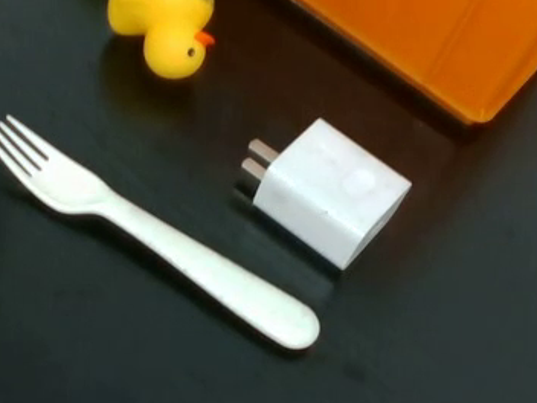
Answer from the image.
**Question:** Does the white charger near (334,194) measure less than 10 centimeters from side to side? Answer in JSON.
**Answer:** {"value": true}

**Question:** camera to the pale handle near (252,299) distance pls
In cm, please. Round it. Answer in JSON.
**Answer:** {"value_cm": 39}

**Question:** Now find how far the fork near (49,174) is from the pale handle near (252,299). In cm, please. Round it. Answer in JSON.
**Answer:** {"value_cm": 10}

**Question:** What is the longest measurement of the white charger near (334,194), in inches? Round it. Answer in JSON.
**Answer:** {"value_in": 3}

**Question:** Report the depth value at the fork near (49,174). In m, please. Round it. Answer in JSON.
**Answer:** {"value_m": 0.40}

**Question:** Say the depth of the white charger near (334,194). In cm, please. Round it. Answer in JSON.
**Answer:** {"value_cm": 40}

